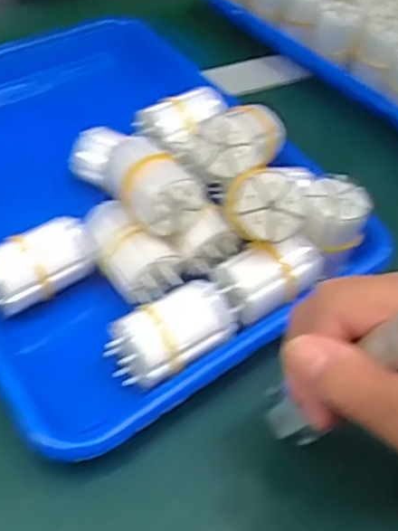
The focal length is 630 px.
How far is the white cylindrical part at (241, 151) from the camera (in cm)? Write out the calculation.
Endpoints: (190, 168), (279, 118)
Physical size ≈ 6.4 cm
Size in the image = √((279 - 190)² + (168 - 118)²) = 102 px
Distance from the camera = focal length × physical size / size in the image = 630 × 6.4 / 102 = 39.5 cm
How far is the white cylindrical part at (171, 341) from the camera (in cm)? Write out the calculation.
Endpoints: (115, 376), (232, 308)
Physical size ≈ 7.2 cm
Size in the image = √((232 - 115)² + (376 - 308)²) = 135 px
Distance from the camera = focal length × physical size / size in the image = 630 × 7.2 / 135 = 33.6 cm
